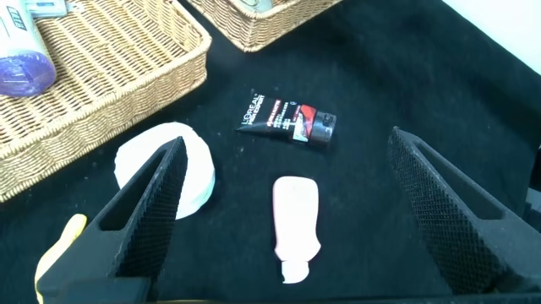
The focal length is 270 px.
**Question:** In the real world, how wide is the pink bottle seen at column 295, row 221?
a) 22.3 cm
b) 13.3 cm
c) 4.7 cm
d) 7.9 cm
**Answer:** c

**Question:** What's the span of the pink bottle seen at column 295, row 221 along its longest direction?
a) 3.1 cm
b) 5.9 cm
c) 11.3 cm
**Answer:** c

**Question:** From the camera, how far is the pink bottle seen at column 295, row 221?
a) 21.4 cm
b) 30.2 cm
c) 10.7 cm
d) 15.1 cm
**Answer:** b

